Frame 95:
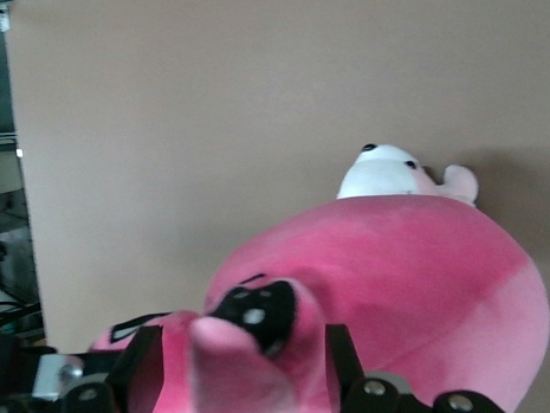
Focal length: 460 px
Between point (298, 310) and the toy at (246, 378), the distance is three centimetres.
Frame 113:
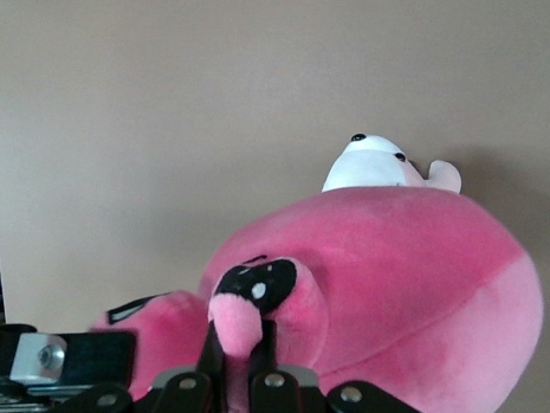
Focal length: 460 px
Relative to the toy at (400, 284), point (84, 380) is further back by four centimetres.
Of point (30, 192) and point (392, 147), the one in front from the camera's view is point (392, 147).
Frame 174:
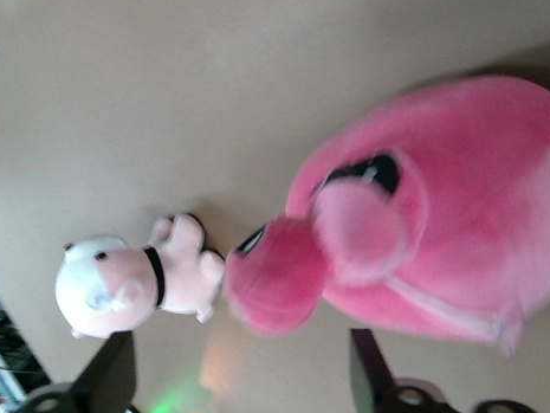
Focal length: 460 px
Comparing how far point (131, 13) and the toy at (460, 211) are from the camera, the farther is point (131, 13).
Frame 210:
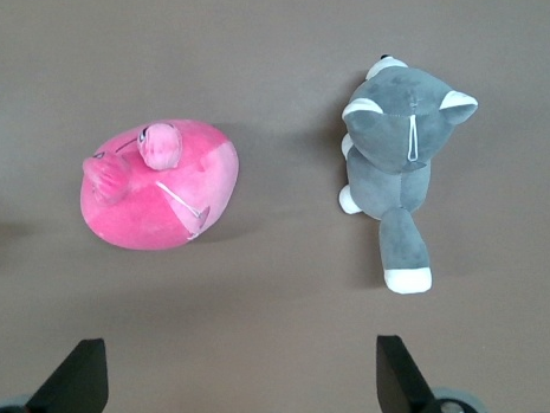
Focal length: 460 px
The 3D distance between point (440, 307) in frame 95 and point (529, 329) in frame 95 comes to five centimetres.
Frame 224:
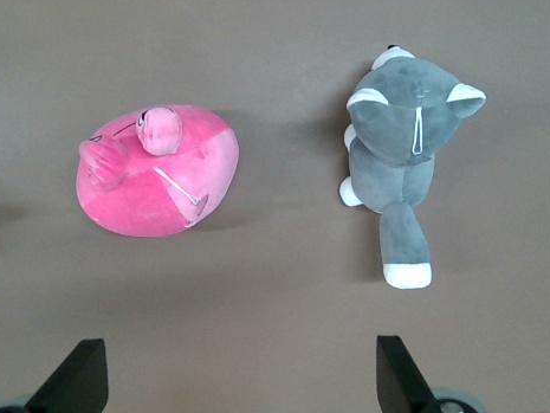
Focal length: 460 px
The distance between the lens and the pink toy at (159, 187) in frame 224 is forty-seven centimetres.
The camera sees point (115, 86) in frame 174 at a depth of fifty-three centimetres.
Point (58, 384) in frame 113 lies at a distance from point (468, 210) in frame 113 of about twenty-one centimetres.
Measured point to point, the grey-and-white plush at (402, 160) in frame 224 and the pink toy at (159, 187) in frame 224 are twenty-six centimetres apart.
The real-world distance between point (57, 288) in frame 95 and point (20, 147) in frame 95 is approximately forty-four centimetres.
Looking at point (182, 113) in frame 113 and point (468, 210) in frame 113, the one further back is point (182, 113) in frame 113.
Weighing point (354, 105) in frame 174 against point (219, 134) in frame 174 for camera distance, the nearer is point (354, 105) in frame 174.
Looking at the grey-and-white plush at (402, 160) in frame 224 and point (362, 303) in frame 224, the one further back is point (362, 303) in frame 224.
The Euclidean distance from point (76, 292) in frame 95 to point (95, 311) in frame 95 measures ten centimetres.
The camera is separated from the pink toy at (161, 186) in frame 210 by forty-seven centimetres.
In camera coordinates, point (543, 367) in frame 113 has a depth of forty-nine centimetres.
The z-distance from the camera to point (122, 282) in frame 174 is forty-eight centimetres.
